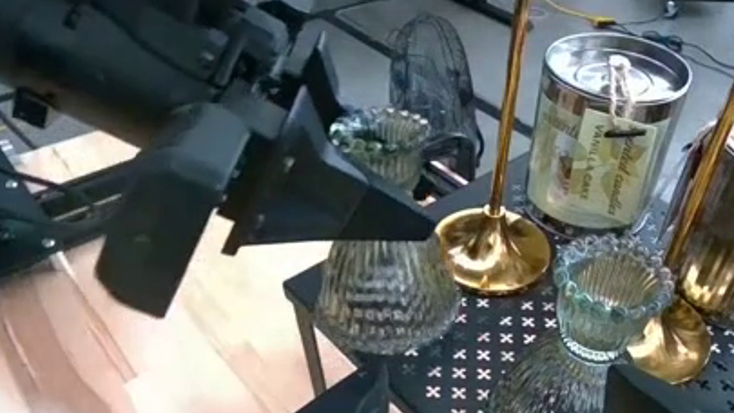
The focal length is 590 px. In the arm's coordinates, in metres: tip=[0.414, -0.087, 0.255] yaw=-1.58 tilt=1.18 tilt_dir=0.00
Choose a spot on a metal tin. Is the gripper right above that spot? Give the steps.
Metal tin: at (598, 145)
Going straight down, the gripper lands: below the picture
Gap right in the picture: about 0.059 m
Gap up in the picture: about 0.188 m
Picture right, in the arm's axes = (cos(yaw), sin(yaw)) = (cos(-1.58), sin(-1.58)) = (-0.009, -1.000)
Picture up, in the arm's axes = (-sin(yaw), cos(yaw)) = (1.000, -0.009)
Move = gap right * picture right + gap up * picture up = 0.059 * (-0.009, -1.000) + 0.188 * (1.000, -0.009) = (0.187, -0.061) m
Goal = tip + move = (0.414, -0.087) + (0.187, -0.061) = (0.601, -0.148) m
Length of the move = sqrt(0.187^2 + (-0.061)^2) = 0.197 m
Lined up (within 0.02 m)? 0.197 >= 0.02, so no
